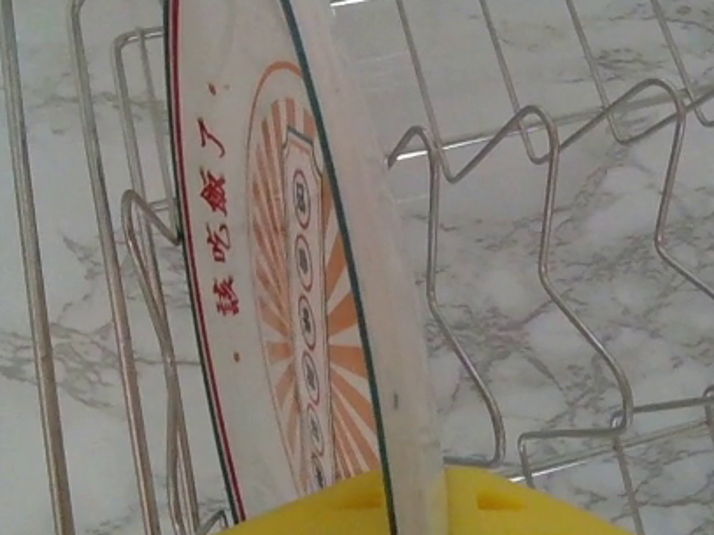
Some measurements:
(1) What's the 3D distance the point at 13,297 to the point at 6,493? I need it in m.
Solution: 0.066 metres
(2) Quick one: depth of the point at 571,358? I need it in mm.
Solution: 241 millimetres
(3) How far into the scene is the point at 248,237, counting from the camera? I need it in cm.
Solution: 18.5 centimetres
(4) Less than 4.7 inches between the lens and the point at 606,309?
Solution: no
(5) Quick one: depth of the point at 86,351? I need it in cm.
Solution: 25.1 centimetres
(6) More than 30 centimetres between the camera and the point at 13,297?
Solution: no
